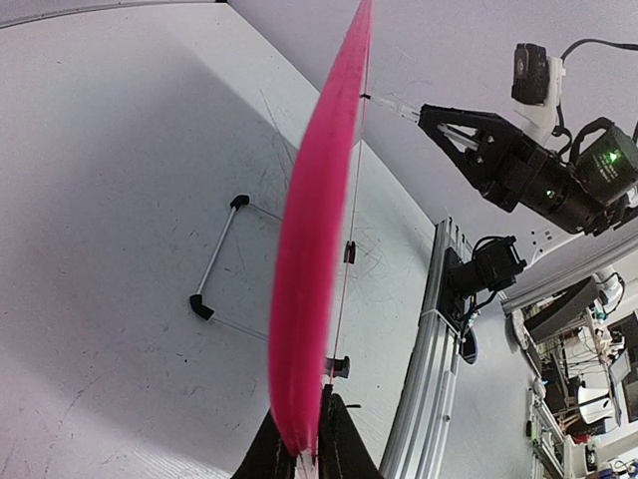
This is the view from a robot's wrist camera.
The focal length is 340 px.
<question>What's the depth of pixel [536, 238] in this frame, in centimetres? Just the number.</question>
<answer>49.8</answer>
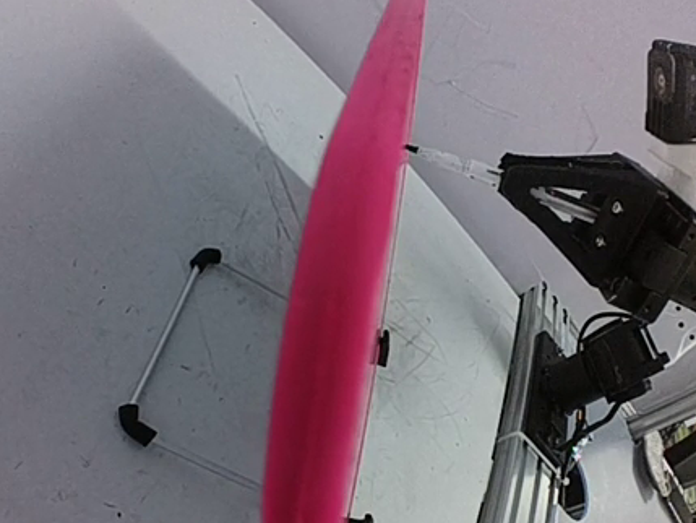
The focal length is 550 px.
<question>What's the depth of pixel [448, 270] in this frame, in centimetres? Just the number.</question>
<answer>64.4</answer>
